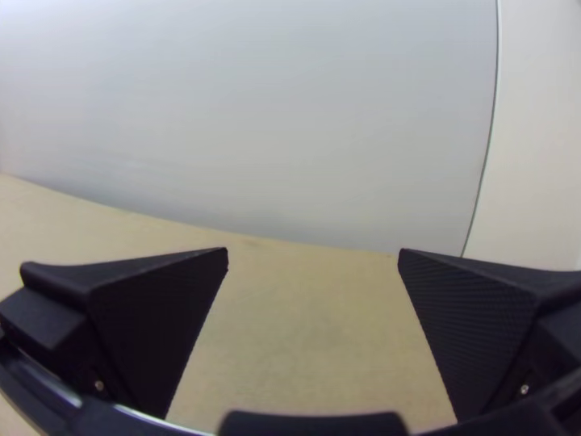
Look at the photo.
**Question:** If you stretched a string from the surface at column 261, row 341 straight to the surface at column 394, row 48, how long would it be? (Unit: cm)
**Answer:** 65.1 centimeters

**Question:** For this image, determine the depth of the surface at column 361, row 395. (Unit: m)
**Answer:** Estimated at 0.221 meters.

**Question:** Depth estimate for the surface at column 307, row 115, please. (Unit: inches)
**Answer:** 22.4 inches, roughly.

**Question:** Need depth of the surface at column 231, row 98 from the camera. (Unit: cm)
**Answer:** Looks like 54.7 centimeters.

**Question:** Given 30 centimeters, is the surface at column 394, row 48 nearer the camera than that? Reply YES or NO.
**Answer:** NO

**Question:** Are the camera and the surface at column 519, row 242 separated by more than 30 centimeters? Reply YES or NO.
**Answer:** YES

